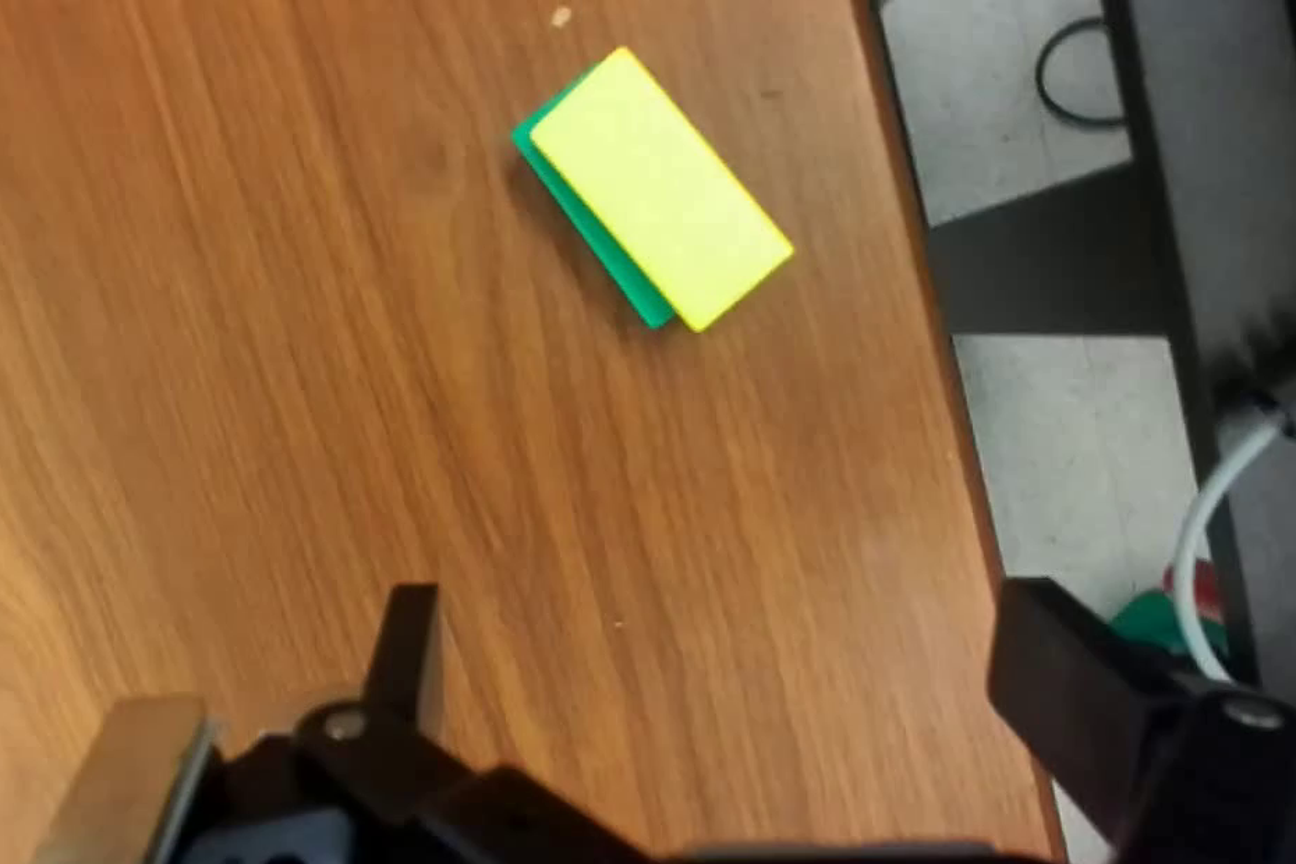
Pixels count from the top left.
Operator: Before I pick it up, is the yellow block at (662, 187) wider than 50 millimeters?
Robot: no
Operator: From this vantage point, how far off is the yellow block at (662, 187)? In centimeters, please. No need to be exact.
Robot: Approximately 23 centimeters.
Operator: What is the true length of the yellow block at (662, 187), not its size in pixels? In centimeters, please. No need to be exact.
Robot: Probably 6 centimeters.
